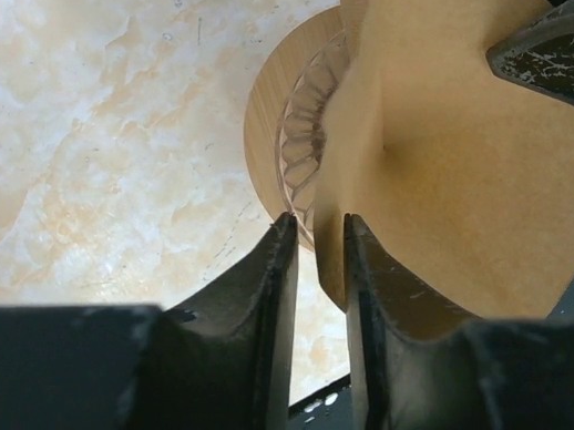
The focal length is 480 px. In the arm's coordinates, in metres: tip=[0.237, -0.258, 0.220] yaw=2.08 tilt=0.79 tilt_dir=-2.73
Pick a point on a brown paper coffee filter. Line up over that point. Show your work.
Brown paper coffee filter: pixel (473, 169)
Going straight down, the gripper lands at: (320, 226)
Offset right in the image ≈ 0.062 m
Offset up in the image ≈ 0.016 m
Image right, in the arm's axes = (cos(yaw), sin(yaw)) = (cos(2.08), sin(2.08)) = (-0.487, 0.873)
Image up, in the arm's axes = (-sin(yaw), cos(yaw)) = (-0.873, -0.487)
Move = offset right · image right + offset up · image up = 0.062 · (-0.487, 0.873) + 0.016 · (-0.873, -0.487) = (-0.044, 0.046) m
New position = tip + move = (0.237, -0.258) + (-0.044, 0.046) = (0.193, -0.212) m
Length of the move = √((-0.044)² + 0.046²) = 0.064 m
Lined up to begin with (within 0.02 m)? 0.064 ≥ 0.02, so no
